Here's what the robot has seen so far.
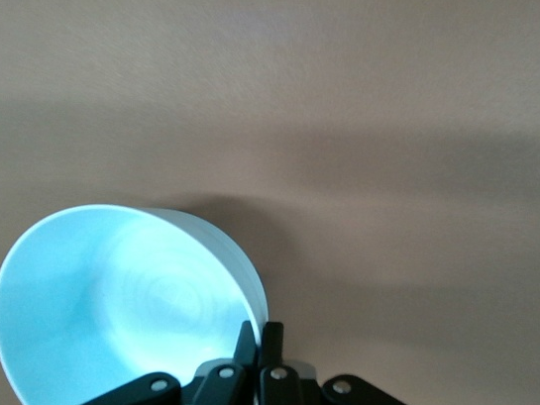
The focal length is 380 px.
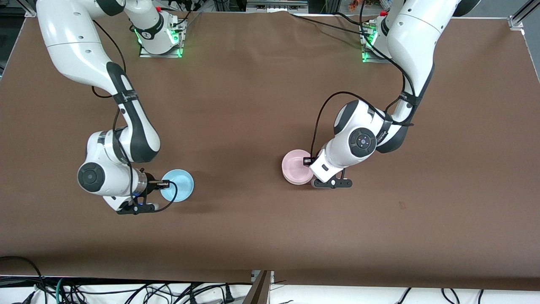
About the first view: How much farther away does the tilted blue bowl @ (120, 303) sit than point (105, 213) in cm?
2.8 centimetres

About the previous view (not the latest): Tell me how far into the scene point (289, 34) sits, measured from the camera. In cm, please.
18.2 centimetres

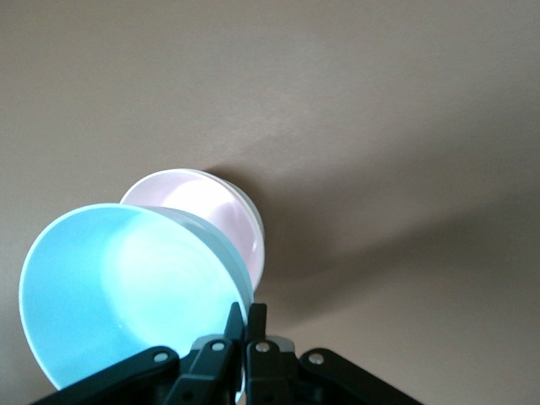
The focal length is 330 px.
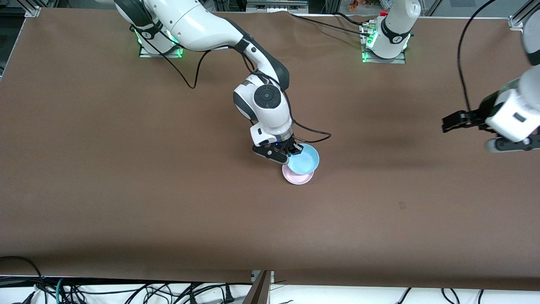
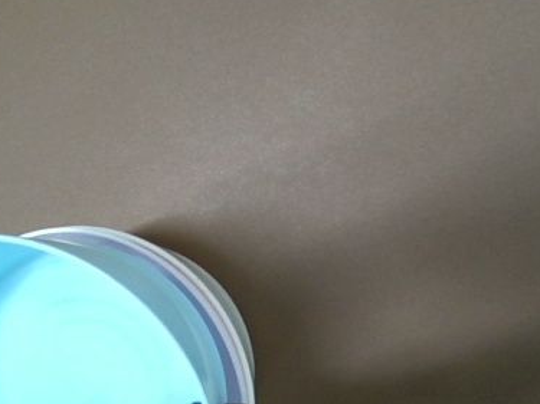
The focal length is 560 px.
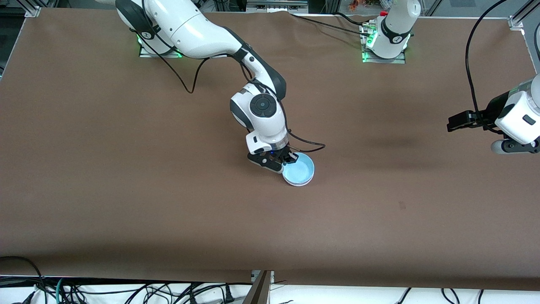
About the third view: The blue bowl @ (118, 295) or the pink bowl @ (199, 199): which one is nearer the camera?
the blue bowl

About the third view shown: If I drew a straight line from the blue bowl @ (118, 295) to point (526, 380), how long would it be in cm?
30.2 centimetres

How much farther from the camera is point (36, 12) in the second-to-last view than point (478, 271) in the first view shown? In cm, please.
4.7 centimetres

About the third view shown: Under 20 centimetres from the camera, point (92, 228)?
yes

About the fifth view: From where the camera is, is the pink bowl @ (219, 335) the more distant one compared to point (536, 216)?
no

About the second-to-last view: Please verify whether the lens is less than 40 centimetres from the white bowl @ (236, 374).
yes

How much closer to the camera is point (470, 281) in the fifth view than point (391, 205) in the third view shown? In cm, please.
4.4 centimetres

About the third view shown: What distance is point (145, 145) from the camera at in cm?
28.8 centimetres

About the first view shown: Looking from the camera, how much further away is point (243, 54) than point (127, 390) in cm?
7.7 centimetres

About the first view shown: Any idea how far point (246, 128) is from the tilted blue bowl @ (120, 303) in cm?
11.0 centimetres

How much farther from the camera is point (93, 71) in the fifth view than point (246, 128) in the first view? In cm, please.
4.3 centimetres

